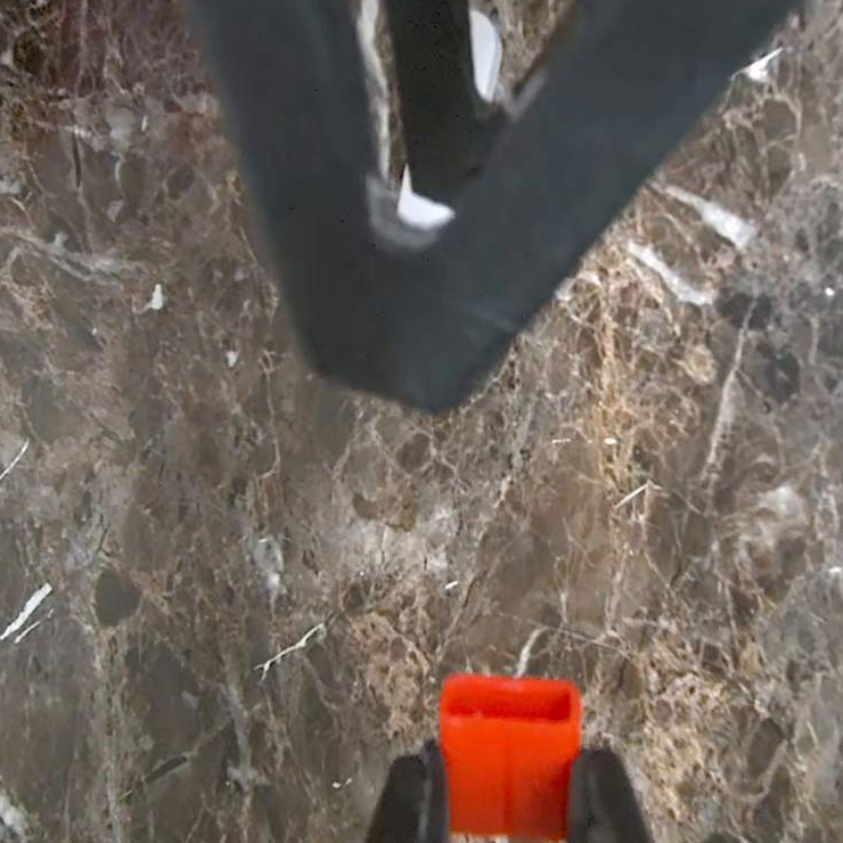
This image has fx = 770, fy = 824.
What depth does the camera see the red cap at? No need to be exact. roughly 9 centimetres
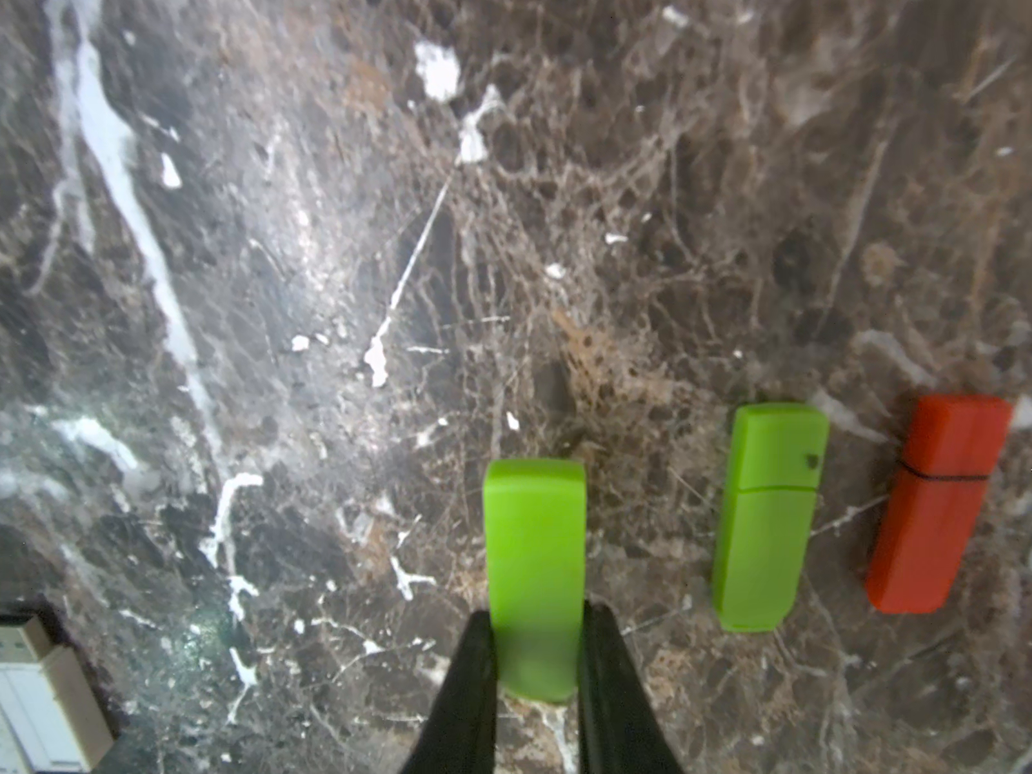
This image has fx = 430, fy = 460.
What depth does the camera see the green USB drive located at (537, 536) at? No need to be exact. roughly 8 centimetres
